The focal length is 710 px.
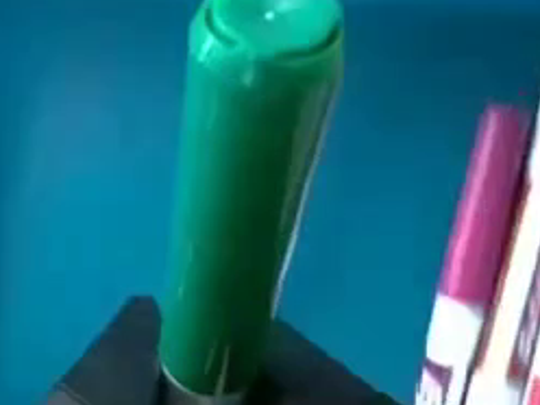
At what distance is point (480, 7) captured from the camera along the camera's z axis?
18.1cm

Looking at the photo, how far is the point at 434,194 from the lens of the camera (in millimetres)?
186

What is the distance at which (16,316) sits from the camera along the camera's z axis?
229mm

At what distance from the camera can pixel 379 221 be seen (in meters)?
0.191

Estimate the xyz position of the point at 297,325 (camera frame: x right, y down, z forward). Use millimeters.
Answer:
(7, 34, 199)

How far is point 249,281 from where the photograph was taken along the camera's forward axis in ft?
0.217

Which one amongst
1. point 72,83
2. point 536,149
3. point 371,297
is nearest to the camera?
point 536,149

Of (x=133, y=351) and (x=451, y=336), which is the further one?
(x=451, y=336)

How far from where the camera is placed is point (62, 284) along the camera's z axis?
0.223 metres

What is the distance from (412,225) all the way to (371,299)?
22 millimetres

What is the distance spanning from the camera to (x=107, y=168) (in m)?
0.216

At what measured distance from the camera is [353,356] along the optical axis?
0.194 metres

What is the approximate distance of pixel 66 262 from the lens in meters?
0.222

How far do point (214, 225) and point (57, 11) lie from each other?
0.183 meters

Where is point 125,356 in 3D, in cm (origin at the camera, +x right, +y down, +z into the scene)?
(-1.7, 1.8, 8.1)

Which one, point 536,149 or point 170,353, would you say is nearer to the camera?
point 170,353

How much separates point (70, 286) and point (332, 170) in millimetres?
92

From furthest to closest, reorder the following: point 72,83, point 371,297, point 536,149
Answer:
1. point 72,83
2. point 371,297
3. point 536,149

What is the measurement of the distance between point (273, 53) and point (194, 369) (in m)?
0.038

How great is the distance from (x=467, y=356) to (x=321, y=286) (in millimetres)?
41

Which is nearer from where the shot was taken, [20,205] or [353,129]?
[353,129]

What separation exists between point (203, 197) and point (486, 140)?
0.417 feet

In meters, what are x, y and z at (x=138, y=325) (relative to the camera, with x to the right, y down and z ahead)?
(-0.018, 0.016, 0.092)
